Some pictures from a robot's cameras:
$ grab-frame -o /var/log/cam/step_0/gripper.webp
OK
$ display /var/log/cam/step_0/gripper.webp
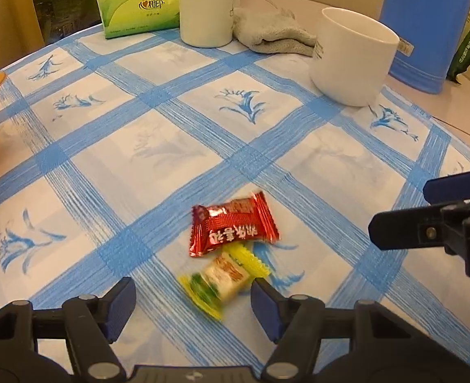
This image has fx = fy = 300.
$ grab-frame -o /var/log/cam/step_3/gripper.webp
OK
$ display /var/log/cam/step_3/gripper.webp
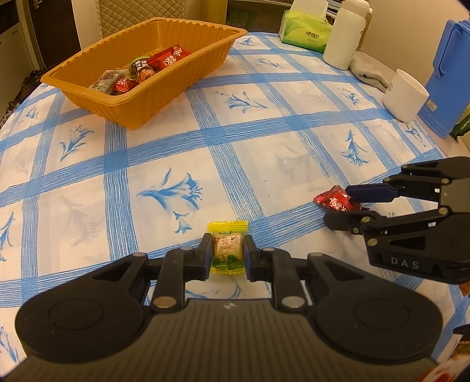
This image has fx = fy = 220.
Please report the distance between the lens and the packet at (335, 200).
7 inches.
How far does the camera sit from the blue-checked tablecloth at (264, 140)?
9 inches.
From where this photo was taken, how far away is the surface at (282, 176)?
8 inches.
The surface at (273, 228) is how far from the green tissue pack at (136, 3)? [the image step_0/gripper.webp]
14 inches.
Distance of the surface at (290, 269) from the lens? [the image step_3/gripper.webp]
3 inches.
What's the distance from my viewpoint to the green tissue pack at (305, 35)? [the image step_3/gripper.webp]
16 inches.
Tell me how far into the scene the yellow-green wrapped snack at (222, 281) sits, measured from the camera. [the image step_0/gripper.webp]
6 inches.
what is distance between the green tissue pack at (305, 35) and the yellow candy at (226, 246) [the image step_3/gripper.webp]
21 inches.
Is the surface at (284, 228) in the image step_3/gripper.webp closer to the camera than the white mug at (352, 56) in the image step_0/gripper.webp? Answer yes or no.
Yes.
